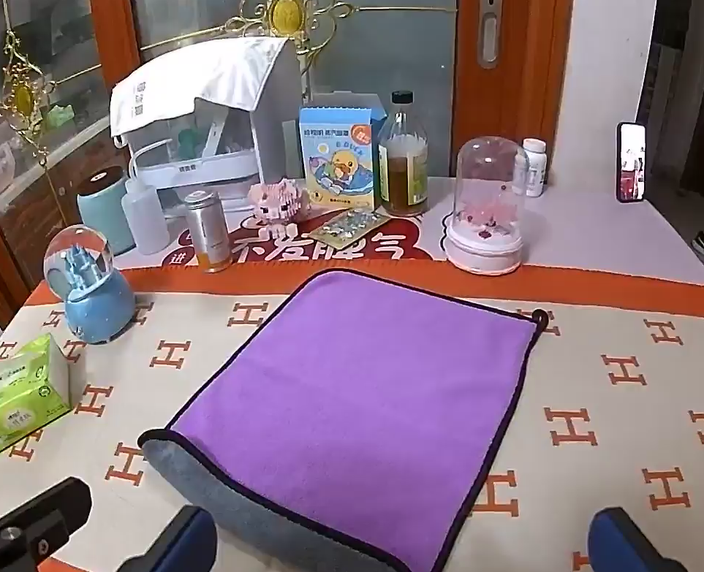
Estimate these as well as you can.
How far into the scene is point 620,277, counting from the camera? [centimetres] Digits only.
55.4
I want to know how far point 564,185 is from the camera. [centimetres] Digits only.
80.7
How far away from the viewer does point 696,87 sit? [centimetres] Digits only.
227.6
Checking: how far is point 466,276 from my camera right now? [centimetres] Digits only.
56.8
